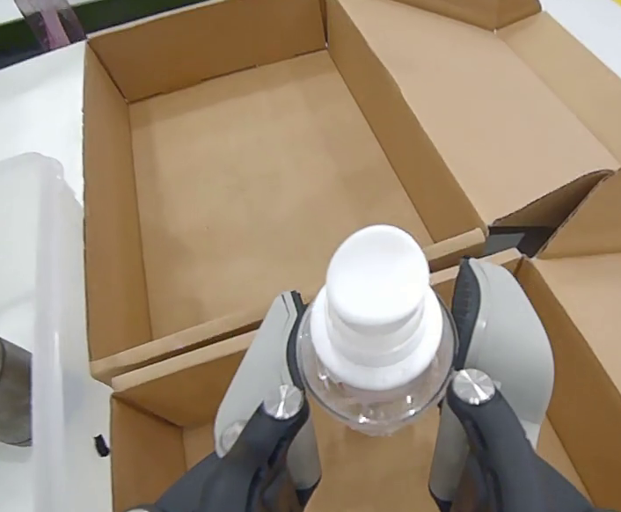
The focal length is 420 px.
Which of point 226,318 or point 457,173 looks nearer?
point 226,318

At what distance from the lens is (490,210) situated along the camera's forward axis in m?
0.23

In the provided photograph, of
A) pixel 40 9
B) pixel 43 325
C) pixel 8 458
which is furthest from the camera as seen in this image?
pixel 40 9

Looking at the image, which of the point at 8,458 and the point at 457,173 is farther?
the point at 8,458

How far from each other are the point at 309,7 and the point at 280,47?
0.155 feet

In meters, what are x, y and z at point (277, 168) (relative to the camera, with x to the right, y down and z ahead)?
(-0.027, -0.072, 0.369)

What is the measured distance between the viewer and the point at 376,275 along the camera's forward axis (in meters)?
0.08

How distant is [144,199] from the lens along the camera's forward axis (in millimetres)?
376

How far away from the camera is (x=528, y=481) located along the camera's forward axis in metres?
0.06

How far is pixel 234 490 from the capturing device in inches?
2.79

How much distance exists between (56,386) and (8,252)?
6.61 inches

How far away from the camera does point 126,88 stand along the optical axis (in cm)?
44.4

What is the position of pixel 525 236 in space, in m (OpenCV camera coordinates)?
(0.115, -0.012, 0.214)

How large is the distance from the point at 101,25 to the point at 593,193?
1063 mm

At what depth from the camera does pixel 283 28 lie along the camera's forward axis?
0.43m

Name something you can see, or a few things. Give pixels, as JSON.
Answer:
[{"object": "white-capped clear bottle", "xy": [375, 288]}]

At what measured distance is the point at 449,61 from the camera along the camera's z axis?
0.36m

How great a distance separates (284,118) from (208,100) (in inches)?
3.21
